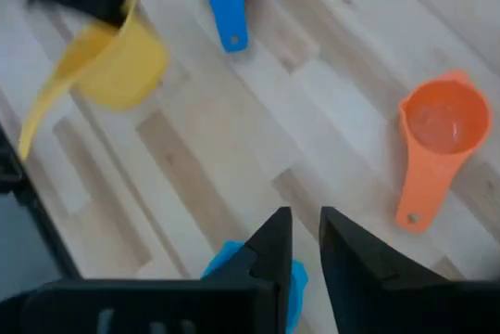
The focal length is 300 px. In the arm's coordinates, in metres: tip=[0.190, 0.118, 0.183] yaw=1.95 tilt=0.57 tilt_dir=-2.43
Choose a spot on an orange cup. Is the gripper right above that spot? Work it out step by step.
Orange cup: pixel (445, 116)
Spot straight below the gripper: (329, 220)
Error right in the image: about 0.115 m
Error up in the image: about 0.099 m
Image right, in the arm's axes = (cos(yaw), sin(yaw)) = (cos(1.95), sin(1.95)) = (-0.370, 0.929)
Image up, in the arm's axes = (-sin(yaw), cos(yaw)) = (-0.929, -0.370)
Move = error right * image right + error up * image up = 0.115 * (-0.370, 0.929) + 0.099 * (-0.929, -0.370) = (-0.135, 0.070) m
New position = tip + move = (0.190, 0.118) + (-0.135, 0.070) = (0.055, 0.188) m
Distance to move = sqrt((-0.135)^2 + 0.070^2) = 0.152 m
Lined up (within 0.02 m)? 0.152 >= 0.02, so no
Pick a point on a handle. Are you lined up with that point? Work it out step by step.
Handle: pixel (55, 88)
Spot straight below the gripper: (329, 220)
Error right in the image: about -0.185 m
Error up in the image: about 0.092 m
Image right, in the arm's axes = (cos(yaw), sin(yaw)) = (cos(1.95), sin(1.95)) = (-0.370, 0.929)
Image up, in the arm's axes = (-sin(yaw), cos(yaw)) = (-0.929, -0.370)
Move = error right * image right + error up * image up = -0.185 * (-0.370, 0.929) + 0.092 * (-0.929, -0.370) = (-0.017, -0.206) m
New position = tip + move = (0.190, 0.118) + (-0.017, -0.206) = (0.173, -0.088) m
Distance to move = sqrt((-0.017)^2 + (-0.206)^2) = 0.207 m
Lined up (within 0.02 m)? 0.207 >= 0.02, so no
